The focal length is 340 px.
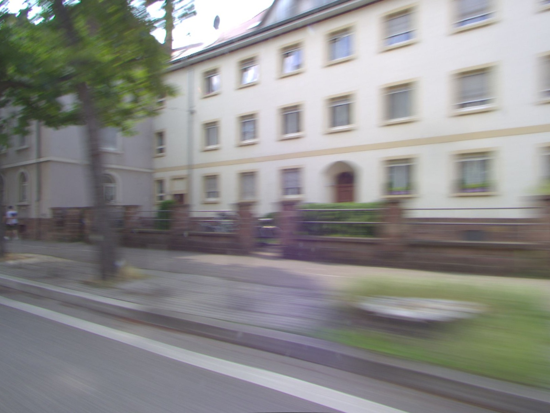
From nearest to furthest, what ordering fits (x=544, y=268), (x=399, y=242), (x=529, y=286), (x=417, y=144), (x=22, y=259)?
(x=529, y=286) < (x=544, y=268) < (x=399, y=242) < (x=22, y=259) < (x=417, y=144)

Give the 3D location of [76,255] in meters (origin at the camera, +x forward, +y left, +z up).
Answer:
(11.30, 6.46, -1.55)

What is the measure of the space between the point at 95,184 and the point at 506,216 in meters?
12.8

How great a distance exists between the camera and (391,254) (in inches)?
317

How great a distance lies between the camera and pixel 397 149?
13856 mm

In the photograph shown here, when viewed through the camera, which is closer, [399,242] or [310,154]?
[399,242]

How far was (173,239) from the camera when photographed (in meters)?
12.5

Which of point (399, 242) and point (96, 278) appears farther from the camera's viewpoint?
point (399, 242)

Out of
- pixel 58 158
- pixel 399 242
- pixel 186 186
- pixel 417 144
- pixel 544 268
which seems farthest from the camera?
pixel 186 186

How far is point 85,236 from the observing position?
1591 centimetres

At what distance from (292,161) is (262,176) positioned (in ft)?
6.34

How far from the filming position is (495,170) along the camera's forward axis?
39.0 feet

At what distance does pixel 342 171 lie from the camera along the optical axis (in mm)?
15824

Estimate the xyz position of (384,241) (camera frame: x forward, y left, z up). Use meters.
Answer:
(8.19, -2.70, -0.84)

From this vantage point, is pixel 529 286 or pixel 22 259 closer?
pixel 529 286

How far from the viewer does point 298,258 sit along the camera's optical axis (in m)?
9.45

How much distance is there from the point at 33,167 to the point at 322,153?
1580cm

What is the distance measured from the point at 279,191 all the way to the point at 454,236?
826cm

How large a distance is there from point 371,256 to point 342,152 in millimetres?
7828

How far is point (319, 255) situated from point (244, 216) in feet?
9.33

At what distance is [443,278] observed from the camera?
677 centimetres

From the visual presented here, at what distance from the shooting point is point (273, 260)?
9.60 metres

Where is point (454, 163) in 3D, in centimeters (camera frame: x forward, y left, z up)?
(1263, -688, 159)
